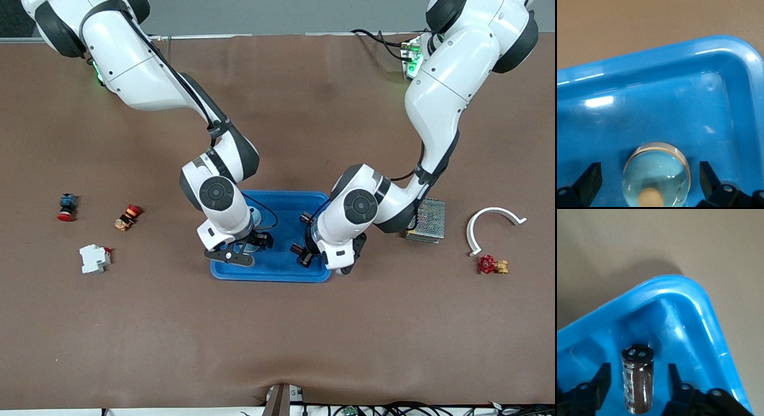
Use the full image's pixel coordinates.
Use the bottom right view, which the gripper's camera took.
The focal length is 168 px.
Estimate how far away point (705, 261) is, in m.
0.146
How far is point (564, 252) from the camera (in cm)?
12.8
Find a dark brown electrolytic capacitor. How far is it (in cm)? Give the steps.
Position in the image: (637, 381)
Edges: (623, 379), (653, 379)
Span in the image = 653 - 623 = 30 px
Physical span ~ 2.7 cm
Depth = focal length * physical span / span in the image = 168 * 2.7 / 30 = 15.1 cm
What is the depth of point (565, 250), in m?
0.127
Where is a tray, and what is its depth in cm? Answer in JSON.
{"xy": [653, 291], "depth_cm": 11.5}
